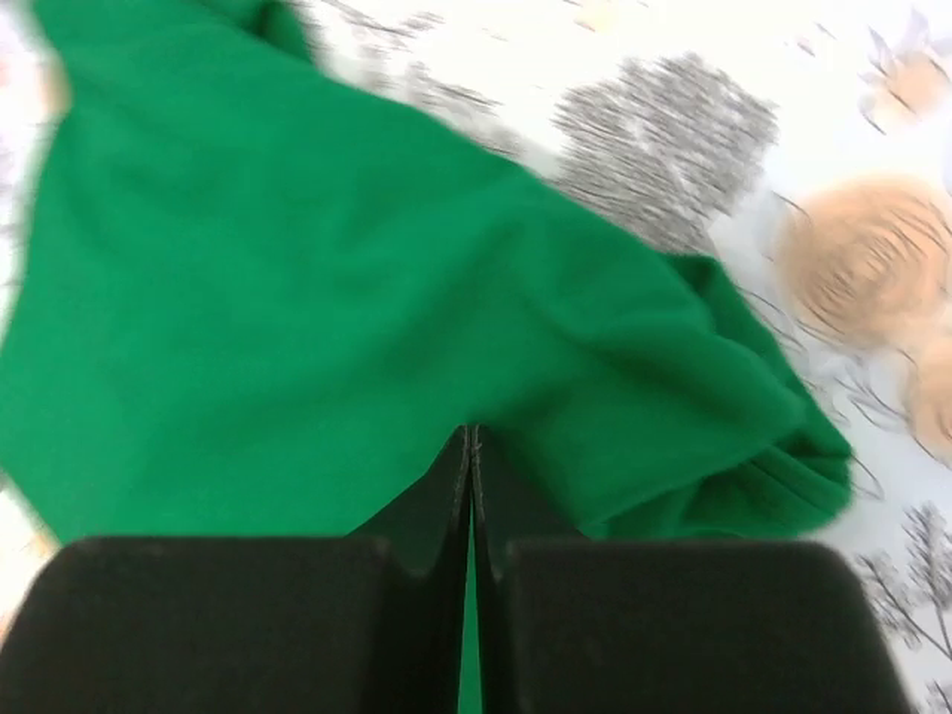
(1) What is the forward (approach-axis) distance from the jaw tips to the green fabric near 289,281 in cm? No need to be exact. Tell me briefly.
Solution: It's 5 cm.
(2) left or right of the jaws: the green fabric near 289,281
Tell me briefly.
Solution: I'd say left.
